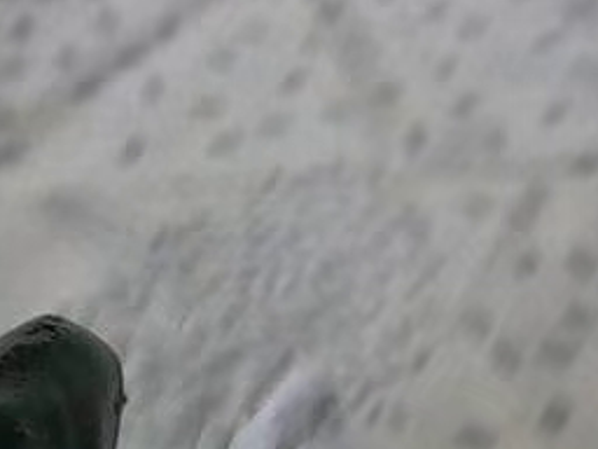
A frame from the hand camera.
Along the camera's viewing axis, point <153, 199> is 21 centimeters out.
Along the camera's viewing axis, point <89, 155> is 22 centimeters out.
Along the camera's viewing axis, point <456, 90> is 26 centimeters out.
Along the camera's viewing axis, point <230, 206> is 21 centimeters out.
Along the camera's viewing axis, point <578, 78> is 27 centimeters out.
